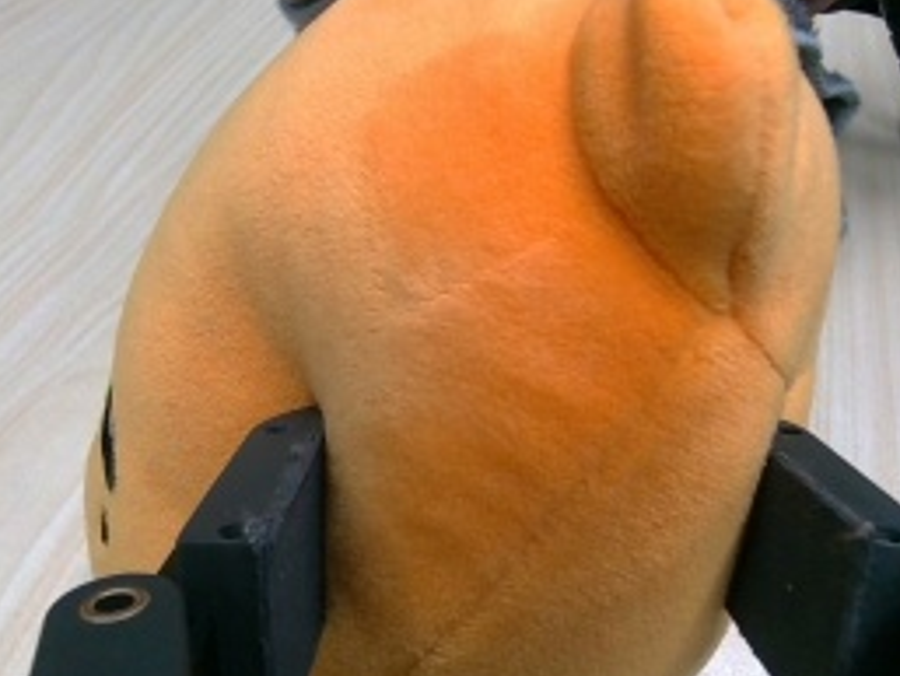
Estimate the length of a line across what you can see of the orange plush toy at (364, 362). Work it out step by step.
Physical size ≈ 7.9 cm
Edges: (125, 319), (769, 436)
Apparent size = √((769 - 125)² + (436 - 319)²) = 655 px
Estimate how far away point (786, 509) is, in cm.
8.3
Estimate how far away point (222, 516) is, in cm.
7.1
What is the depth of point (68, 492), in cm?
18.8
